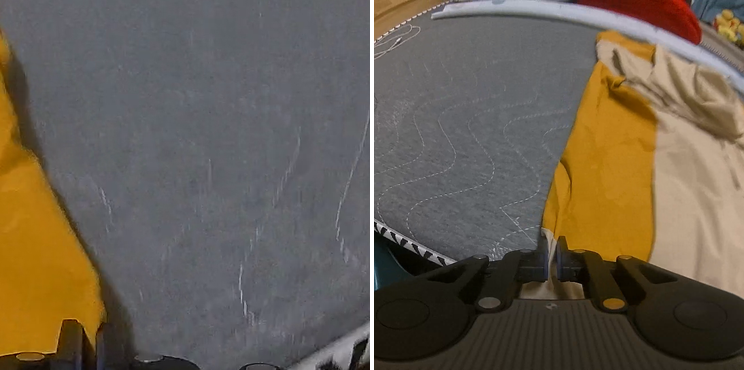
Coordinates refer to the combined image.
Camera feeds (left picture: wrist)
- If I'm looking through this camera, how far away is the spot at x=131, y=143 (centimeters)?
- 22.7 cm
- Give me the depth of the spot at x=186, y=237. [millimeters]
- 203 mm
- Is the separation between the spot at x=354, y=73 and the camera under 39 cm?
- yep
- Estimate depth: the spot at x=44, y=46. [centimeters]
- 27.2 cm
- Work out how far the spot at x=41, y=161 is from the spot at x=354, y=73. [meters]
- 0.167 m
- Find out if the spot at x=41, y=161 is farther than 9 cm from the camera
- yep
